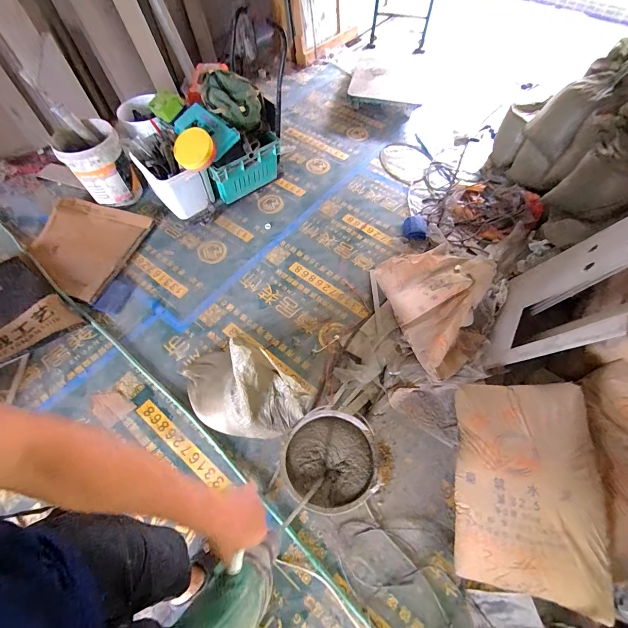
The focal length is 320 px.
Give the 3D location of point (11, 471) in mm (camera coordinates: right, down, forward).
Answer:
(-274, 142, 292)

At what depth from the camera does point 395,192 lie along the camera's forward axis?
209.5 cm

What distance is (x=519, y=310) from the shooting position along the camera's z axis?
1.47 metres

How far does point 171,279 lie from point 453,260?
1.39 meters

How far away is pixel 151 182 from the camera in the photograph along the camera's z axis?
1.51 m

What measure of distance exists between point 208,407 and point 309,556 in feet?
2.07

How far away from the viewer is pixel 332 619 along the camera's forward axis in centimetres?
104.3

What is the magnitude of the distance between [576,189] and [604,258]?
590mm

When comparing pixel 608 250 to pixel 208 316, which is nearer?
pixel 608 250

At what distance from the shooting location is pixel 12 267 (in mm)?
1624

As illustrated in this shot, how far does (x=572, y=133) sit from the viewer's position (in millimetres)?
1740

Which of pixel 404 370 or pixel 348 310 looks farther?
pixel 348 310

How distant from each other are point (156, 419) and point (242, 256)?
2.989 ft

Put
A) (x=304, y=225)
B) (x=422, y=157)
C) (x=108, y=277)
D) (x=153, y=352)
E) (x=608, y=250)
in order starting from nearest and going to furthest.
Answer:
1. (x=608, y=250)
2. (x=153, y=352)
3. (x=108, y=277)
4. (x=304, y=225)
5. (x=422, y=157)

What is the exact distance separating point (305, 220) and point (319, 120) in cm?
113.7

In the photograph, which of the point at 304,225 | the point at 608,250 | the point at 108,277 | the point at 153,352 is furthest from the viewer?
the point at 304,225

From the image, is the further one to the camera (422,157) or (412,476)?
(422,157)

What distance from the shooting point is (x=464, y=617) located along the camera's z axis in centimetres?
105.2

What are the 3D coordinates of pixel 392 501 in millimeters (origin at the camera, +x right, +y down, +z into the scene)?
(299, 714, 1227)

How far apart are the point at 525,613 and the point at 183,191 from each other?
6.785 ft

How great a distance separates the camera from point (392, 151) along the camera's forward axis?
2327 millimetres

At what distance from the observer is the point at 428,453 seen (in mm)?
1297

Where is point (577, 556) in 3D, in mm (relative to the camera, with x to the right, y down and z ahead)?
(714, 658, 874)
